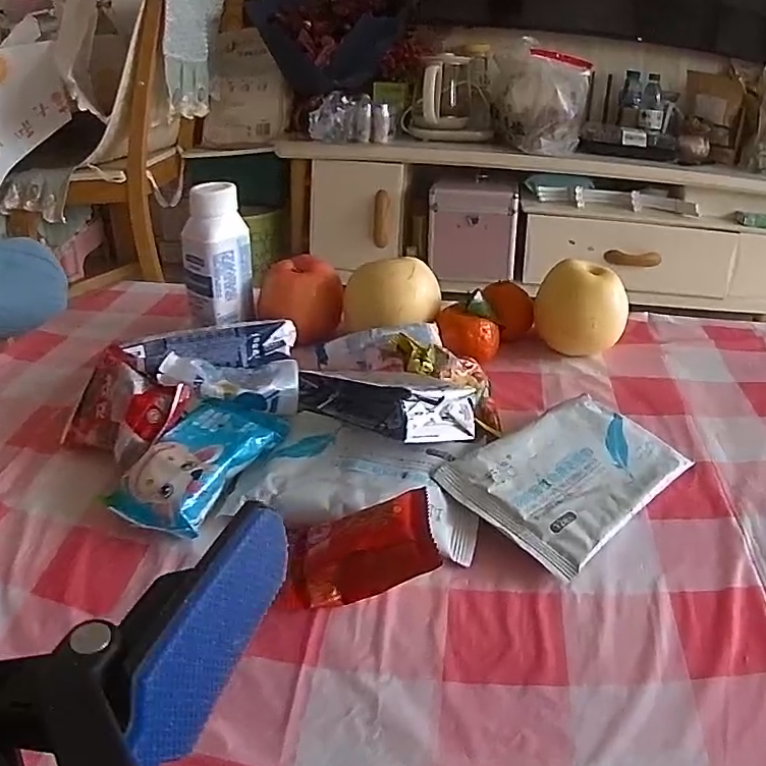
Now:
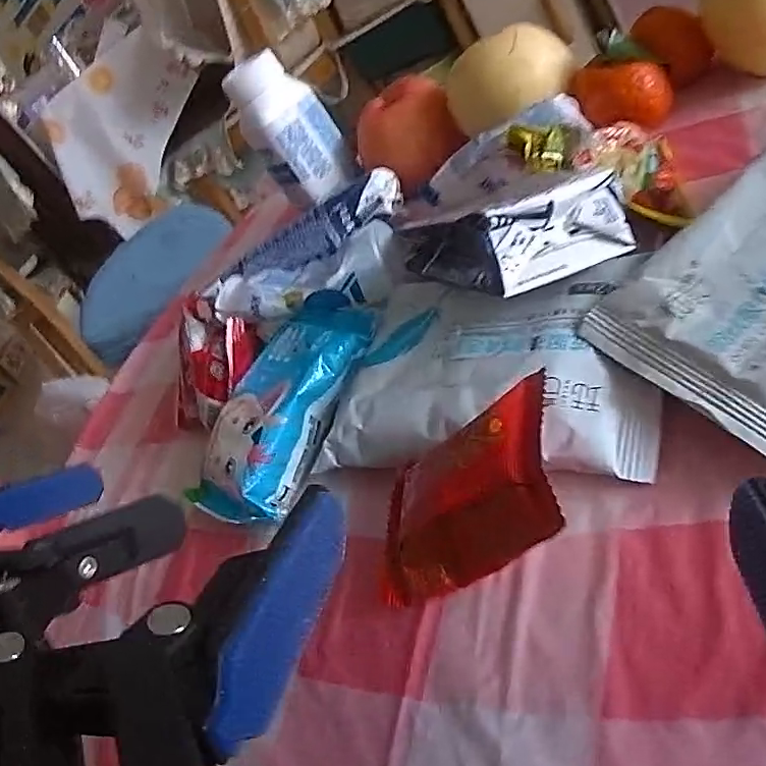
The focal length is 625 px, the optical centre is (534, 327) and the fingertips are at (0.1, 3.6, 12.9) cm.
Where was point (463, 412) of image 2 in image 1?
[357, 502]
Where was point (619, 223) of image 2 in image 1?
[470, 421]
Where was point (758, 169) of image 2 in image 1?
[554, 415]
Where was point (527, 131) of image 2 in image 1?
[413, 343]
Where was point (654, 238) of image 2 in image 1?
[481, 437]
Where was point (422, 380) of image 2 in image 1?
[324, 476]
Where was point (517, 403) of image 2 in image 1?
[411, 502]
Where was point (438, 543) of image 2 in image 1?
[338, 574]
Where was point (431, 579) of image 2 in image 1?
[325, 596]
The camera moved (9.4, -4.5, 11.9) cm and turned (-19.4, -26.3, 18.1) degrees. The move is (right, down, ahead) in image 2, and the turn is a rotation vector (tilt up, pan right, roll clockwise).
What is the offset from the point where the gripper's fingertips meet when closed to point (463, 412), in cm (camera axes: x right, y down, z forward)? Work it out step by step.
Match in image 1: (357, 502)
Lens distortion: small
With the camera's turn undone = (357, 502) rotated by (19.4, 26.3, -18.1) degrees = (676, 284)
Parallax in x = 676 - 463 = 213 px
Pixels from centre = 676 - 534 = 142 px
Depth = (focal length × move right - pixels from centre × move ahead) / parallax = (625 × 9.4 - 142 × 11.9) / 213 = (5875 - 1689.8) / 213 = 4185.2 / 213 = 19.6 cm
Right of the camera = (x - centre x) × depth / focal length = (463 - 534) × 19.6 / 625 = -2.2 cm
Down from the camera = (y - centre y) × depth / focal length = (412 - 327) × 19.6 / 625 = 2.7 cm
Offset = (right, down, depth) - fingertips = (-2.2, 2.7, 19.6) - (0.1, 3.6, 12.9) = (-2.3, -0.9, 6.7) cm
Between the fingers? no
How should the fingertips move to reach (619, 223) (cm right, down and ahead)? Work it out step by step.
Match in image 1: (470, 421)
Lens distortion: small
With the camera's turn undone = (470, 421) rotated by (19.4, 26.3, -18.1) degrees = (765, 174)
Parallax in x = 765 - 619 = 146 px
Pixels from centre = 765 - 534 = 231 px
Depth = (focal length × move right - pixels from centre × move ahead) / parallax = (625 × 9.4 - 231 × 11.9) / 146 = (5875 - 2748.9) / 146 = 3126.1 / 146 = 21.4 cm
Right of the camera = (x - centre x) × depth / focal length = (619 - 534) × 21.4 / 625 = 2.9 cm
Down from the camera = (y - centre y) × depth / focal length = (223 - 327) × 21.4 / 625 = -3.6 cm
Offset = (right, down, depth) - fingertips = (2.9, -3.6, 21.4) - (0.1, 3.6, 12.9) = (2.8, -7.2, 8.5) cm
Between the fingers? no
